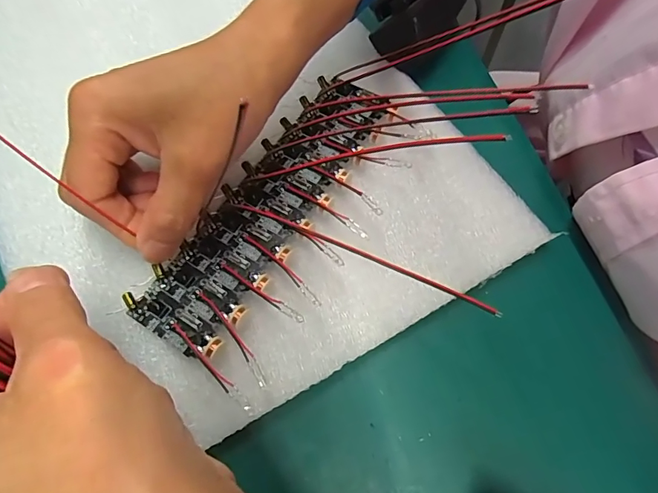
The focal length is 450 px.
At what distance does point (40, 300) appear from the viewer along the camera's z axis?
128mm

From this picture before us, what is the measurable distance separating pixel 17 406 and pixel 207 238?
10.6 centimetres

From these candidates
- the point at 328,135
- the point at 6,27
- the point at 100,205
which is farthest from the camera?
the point at 6,27

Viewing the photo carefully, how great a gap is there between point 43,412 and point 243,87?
0.121m

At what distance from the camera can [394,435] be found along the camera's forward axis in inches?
6.95

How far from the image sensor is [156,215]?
17.0cm

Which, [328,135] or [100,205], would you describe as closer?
[100,205]

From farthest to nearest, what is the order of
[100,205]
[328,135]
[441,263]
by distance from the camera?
[328,135] > [441,263] > [100,205]

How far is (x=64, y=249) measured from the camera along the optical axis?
0.199 metres

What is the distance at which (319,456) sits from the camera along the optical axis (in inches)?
6.86

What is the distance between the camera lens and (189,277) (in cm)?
19.0

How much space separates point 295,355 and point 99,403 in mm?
91

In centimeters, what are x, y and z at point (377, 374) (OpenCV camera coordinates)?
(2.0, 5.3, 18.7)

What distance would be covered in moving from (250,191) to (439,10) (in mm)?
142

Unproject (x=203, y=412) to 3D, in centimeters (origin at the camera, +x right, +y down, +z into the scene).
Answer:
(-4.8, 6.3, 17.0)

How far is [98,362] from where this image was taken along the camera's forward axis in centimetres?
10.6

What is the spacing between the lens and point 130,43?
0.827ft

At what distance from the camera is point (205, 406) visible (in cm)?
17.1

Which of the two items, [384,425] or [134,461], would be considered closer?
[134,461]

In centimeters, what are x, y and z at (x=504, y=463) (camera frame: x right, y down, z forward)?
(6.8, 8.4, 17.3)

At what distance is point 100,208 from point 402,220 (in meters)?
0.127

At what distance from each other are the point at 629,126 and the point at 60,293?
217mm

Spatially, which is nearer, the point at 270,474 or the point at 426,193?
the point at 270,474
